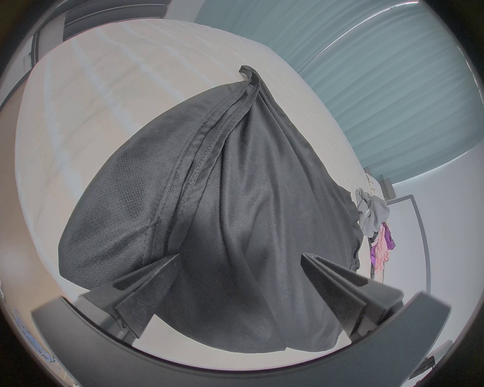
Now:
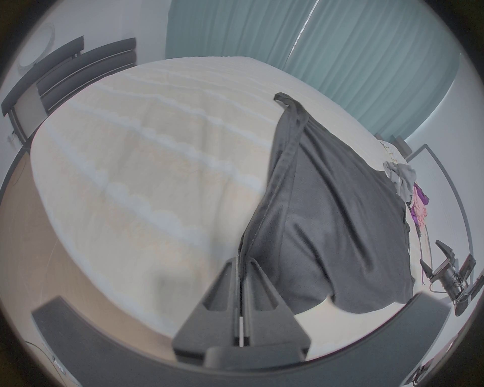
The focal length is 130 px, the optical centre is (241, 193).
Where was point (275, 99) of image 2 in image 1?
[240, 71]
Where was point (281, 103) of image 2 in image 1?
[245, 76]
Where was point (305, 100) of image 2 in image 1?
[291, 93]
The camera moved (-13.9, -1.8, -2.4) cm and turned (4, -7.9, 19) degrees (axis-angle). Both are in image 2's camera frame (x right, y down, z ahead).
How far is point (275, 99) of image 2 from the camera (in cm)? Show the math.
Match in image 1: (240, 71)
Lens distortion: too large to triangulate
Depth ≈ 28.2 cm
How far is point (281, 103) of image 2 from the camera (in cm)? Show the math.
Match in image 1: (245, 76)
Lens distortion: too large to triangulate
Depth ≈ 28.6 cm
